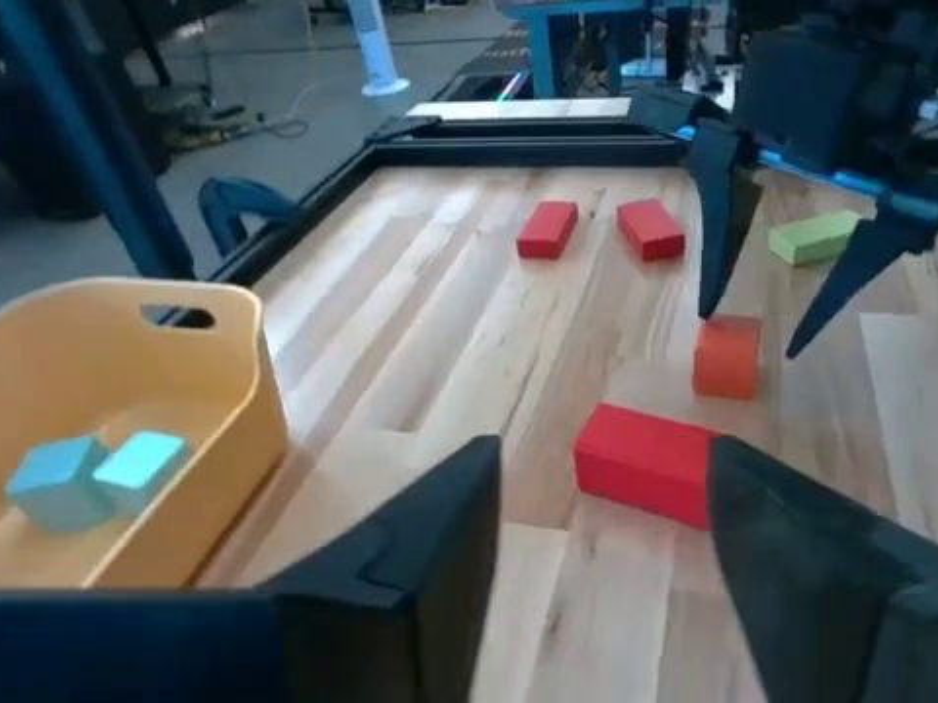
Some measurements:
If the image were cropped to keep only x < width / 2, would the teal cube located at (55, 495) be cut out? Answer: No.
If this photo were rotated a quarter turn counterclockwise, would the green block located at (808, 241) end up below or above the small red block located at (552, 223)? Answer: Above.
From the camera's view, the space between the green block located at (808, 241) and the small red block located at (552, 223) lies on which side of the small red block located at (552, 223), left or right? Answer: Right.
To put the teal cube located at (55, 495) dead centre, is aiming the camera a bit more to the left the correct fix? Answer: Yes.
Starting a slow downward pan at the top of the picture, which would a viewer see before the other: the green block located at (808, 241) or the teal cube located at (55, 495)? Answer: The green block.
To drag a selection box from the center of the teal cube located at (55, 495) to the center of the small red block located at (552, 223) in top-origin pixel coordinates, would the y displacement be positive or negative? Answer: Negative.
